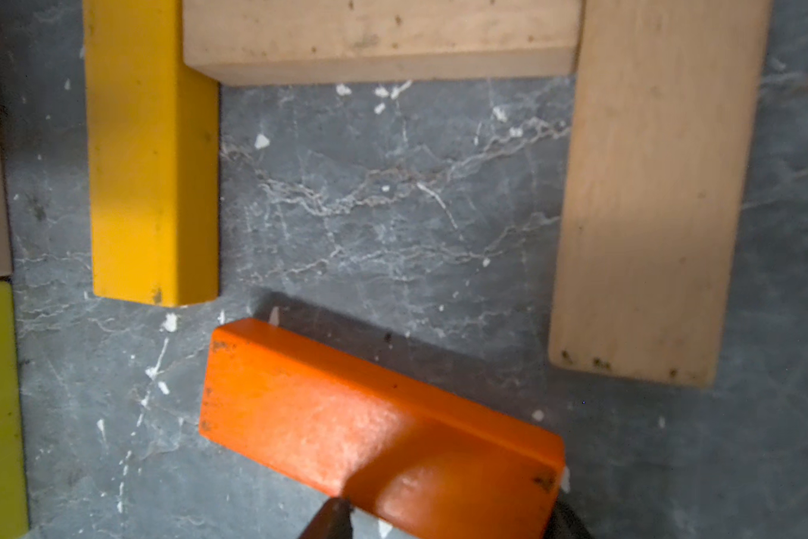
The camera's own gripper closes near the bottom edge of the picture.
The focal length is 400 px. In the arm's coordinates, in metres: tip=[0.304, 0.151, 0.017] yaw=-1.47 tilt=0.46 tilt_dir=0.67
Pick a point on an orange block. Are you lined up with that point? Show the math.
Orange block: at (370, 426)
Going straight down, the gripper lands at: (453, 518)
Error right in the image ≈ -0.017 m
Error up in the image ≈ 0.022 m
Image right, in the arm's axes = (cos(yaw), sin(yaw)) = (cos(-1.47), sin(-1.47)) = (0.101, -0.995)
Image up, in the arm's axes = (-sin(yaw), cos(yaw)) = (0.995, 0.101)
Move = error right × image right + error up × image up = -0.017 × (0.101, -0.995) + 0.022 × (0.995, 0.101) = (0.020, 0.019) m
New position = tip + move = (0.304, 0.151) + (0.020, 0.019) = (0.324, 0.170) m
Distance to move = √(0.020² + 0.019²) = 0.028 m
Lined up (within 0.02 m)? 0.028 ≥ 0.02, so no
